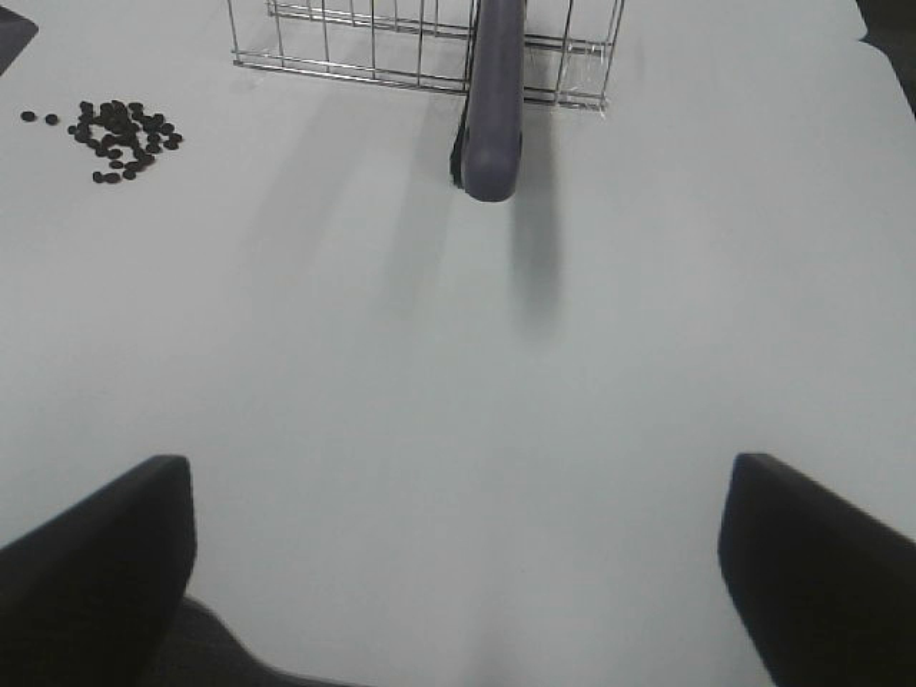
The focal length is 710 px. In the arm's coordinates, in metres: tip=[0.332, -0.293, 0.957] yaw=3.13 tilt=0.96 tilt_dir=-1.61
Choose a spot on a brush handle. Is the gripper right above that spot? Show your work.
Brush handle: pixel (495, 102)
Where the gripper would land: below the picture
Error right in the picture ≈ 0.026 m
Error up in the picture ≈ 0.233 m
Picture right, in the arm's axes = (cos(yaw), sin(yaw)) = (cos(3.13), sin(3.13)) = (-1.000, 0.012)
Picture up, in the arm's axes = (-sin(yaw), cos(yaw)) = (-0.012, -1.000)
Move = error right × picture right + error up × picture up = 0.026 × (-1.000, 0.012) + 0.233 × (-0.012, -1.000) = (-0.029, -0.233) m
Goal = tip + move = (0.332, -0.293) + (-0.029, -0.233) = (0.303, -0.526) m
Length of the move = √((-0.029)² + (-0.233)²) = 0.235 m
Lined up (within 0.02 m)? 0.235 ≥ 0.02, so no
